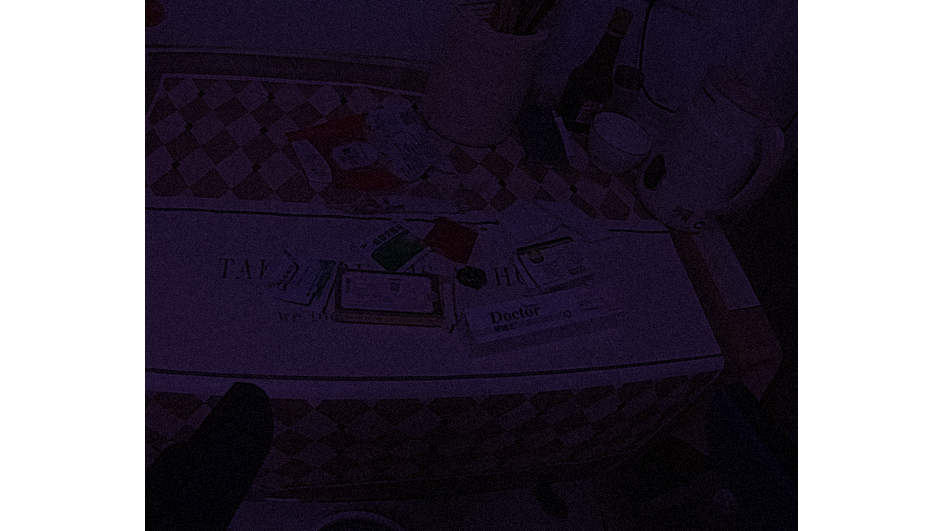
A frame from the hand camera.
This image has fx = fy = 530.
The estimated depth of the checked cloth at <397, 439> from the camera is fifty-eight centimetres.
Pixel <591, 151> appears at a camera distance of eighty-six centimetres.
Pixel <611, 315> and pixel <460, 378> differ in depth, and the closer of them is pixel <460, 378>.
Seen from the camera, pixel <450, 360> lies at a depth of fifty-five centimetres.
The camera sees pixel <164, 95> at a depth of sixty-seven centimetres.
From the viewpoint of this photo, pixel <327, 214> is sixty-three centimetres away.
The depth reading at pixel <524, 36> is sixty-six centimetres.
